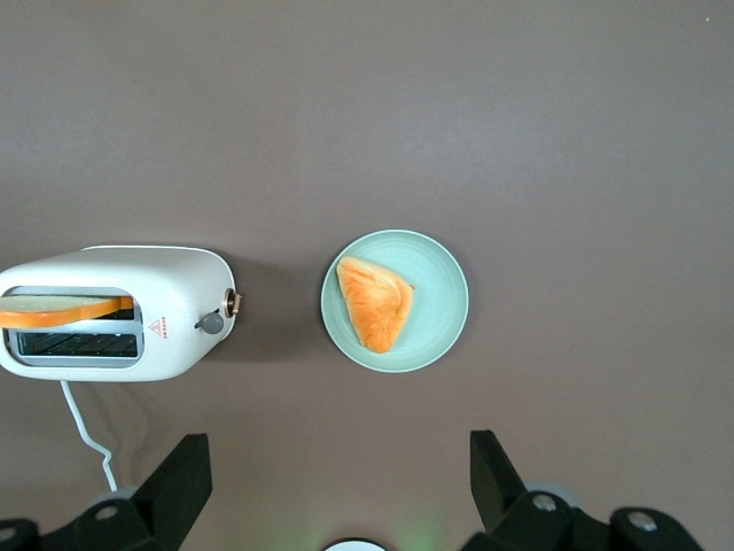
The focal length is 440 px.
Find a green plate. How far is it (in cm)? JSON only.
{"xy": [440, 264], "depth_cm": 59.5}
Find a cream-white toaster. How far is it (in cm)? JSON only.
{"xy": [172, 302], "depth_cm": 45.8}
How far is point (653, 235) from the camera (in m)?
0.599
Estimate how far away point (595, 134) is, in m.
0.576
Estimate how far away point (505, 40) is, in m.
0.558
